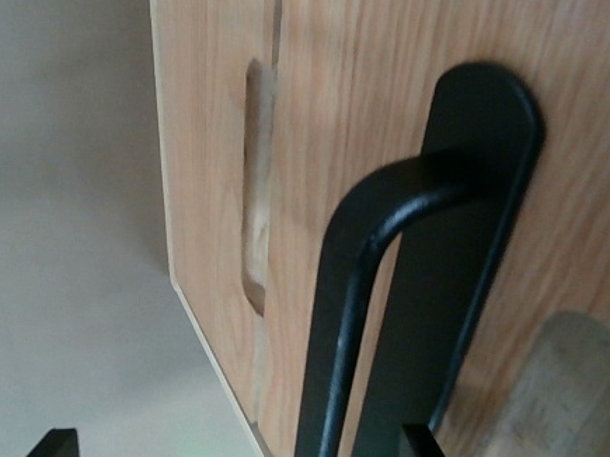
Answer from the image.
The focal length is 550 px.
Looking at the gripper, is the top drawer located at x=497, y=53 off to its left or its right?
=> From what I can see, right.
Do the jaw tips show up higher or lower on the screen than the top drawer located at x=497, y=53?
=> In the photo, the jaw tips appear lower than the top drawer located at x=497, y=53.
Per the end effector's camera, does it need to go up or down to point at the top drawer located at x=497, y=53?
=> The answer is up.
